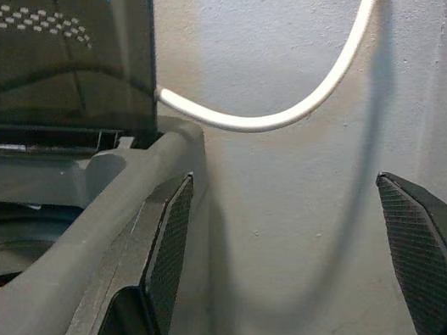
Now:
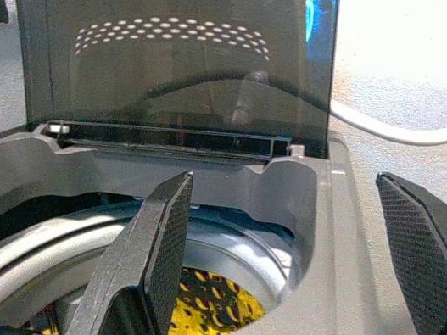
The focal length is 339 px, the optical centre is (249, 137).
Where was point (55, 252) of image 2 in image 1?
out of view
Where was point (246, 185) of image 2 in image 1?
[81, 181]
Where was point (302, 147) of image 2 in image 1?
[132, 138]
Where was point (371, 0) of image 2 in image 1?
out of view
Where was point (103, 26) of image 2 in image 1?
out of view
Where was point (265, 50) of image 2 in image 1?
[87, 38]
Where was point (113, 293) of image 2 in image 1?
on the gripper
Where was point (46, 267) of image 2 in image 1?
out of view
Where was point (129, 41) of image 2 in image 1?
out of view
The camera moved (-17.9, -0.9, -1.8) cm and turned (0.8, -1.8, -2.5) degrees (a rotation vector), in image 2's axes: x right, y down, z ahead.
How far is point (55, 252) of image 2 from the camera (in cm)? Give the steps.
In image 1: out of view, so can't triangulate
Depth by eye ~ 42.1 cm
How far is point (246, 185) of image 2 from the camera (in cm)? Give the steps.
In image 1: (81, 181)
Lens distortion: small
Corrected for the turn = (81, 181) rotated by (-0.8, 1.8, 2.5) degrees = (92, 178)
Parallax in x = 92 - 246 = -154 px
Pixels from centre = 92 - 249 = -157 px
Depth = (focal length * move right - pixels from centre * move ahead) / parallax = (339 * (-17.9) - (-157) * (-1.8)) / (-154) = (-6068.1 - 282.6) / (-154) = -6350.7 / (-154) = 41.2 cm
